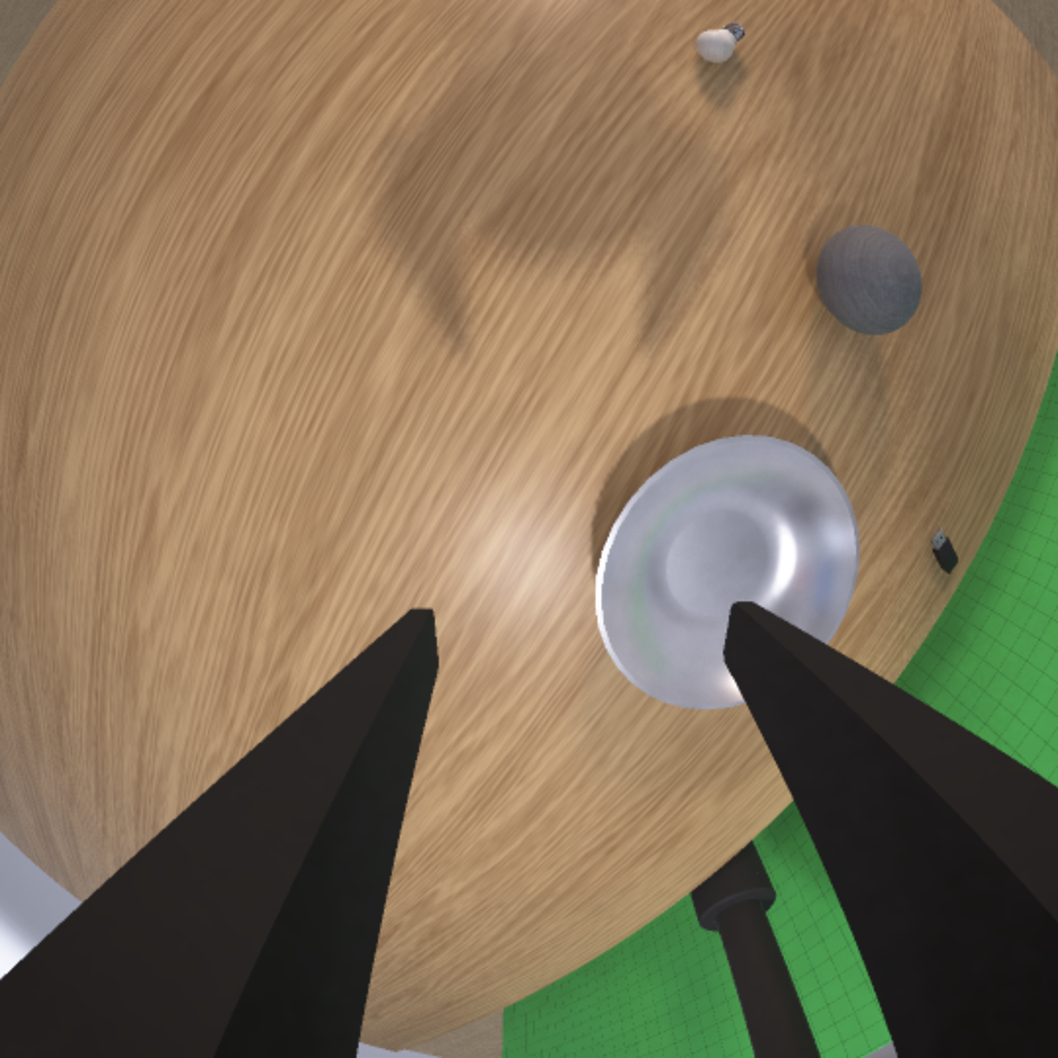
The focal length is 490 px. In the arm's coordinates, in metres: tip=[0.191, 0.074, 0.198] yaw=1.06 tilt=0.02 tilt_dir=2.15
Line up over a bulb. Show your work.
Bulb: pixel (720, 42)
Spot straight below the gripper: (550, 493)
Offset right in the image ≈ 0.109 m
Offset up in the image ≈ 0.295 m
Image right, in the arm's axes = (cos(yaw), sin(yaw)) = (cos(1.06), sin(1.06)) = (0.489, 0.872)
Image up, in the arm's axes = (-sin(yaw), cos(yaw)) = (-0.872, 0.489)
Move = offset right × image right + offset up × image up = 0.109 × (0.489, 0.872) + 0.295 × (-0.872, 0.489) = (-0.204, 0.239) m
Goal = tip + move = (0.191, 0.074) + (-0.204, 0.239) = (-0.013, 0.313) m
Distance to move = √((-0.204)² + 0.239²) = 0.314 m
Lined up already (within 0.02 m)? 0.314 ≥ 0.02, so no
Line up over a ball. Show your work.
Ball: pixel (868, 279)
Spot straight below the gripper: (550, 493)
Offset right in the image ≈ 0.166 m
Offset up in the image ≈ 0.130 m
Image right, in the arm's axes = (cos(yaw), sin(yaw)) = (cos(1.06), sin(1.06)) = (0.489, 0.872)
Image up, in the arm's axes = (-sin(yaw), cos(yaw)) = (-0.872, 0.489)
Move = offset right × image right + offset up × image up = 0.166 × (0.489, 0.872) + 0.130 × (-0.872, 0.489) = (-0.032, 0.208) m
Goal = tip + move = (0.191, 0.074) + (-0.032, 0.208) = (0.159, 0.282) m
Distance to move = √((-0.032)² + 0.208²) = 0.210 m
Lined up already (within 0.02 m)? 0.210 ≥ 0.02, so no
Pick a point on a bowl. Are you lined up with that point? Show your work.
Bowl: pixel (718, 557)
Spot straight below the gripper: (550, 493)
Offset right in the image ≈ 0.104 m
Offset up in the image ≈ -0.039 m
Image right, in the arm's axes = (cos(yaw), sin(yaw)) = (cos(1.06), sin(1.06)) = (0.489, 0.872)
Image up, in the arm's axes = (-sin(yaw), cos(yaw)) = (-0.872, 0.489)
Move = offset right × image right + offset up × image up = 0.104 × (0.489, 0.872) + (-0.039) × (-0.872, 0.489) = (0.085, 0.072) m
Goal = tip + move = (0.191, 0.074) + (0.085, 0.072) = (0.276, 0.146) m
Distance to move = √(0.085² + 0.072²) = 0.111 m
Lined up (within 0.02 m)? 0.111 ≥ 0.02, so no
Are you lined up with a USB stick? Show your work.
USB stick: pixel (943, 551)
Spot straight below the gripper: (550, 493)
Offset right in the image ≈ 0.307 m
Offset up in the image ≈ -0.041 m
Image right, in the arm's axes = (cos(yaw), sin(yaw)) = (cos(1.06), sin(1.06)) = (0.489, 0.872)
Image up, in the arm's axes = (-sin(yaw), cos(yaw)) = (-0.872, 0.489)
Move = offset right × image right + offset up × image up = 0.307 × (0.489, 0.872) + (-0.041) × (-0.872, 0.489) = (0.186, 0.248) m
Goal = tip + move = (0.191, 0.074) + (0.186, 0.248) = (0.377, 0.322) m
Distance to move = √(0.186² + 0.248²) = 0.310 m
Lined up (within 0.02 m)? 0.310 ≥ 0.02, so no
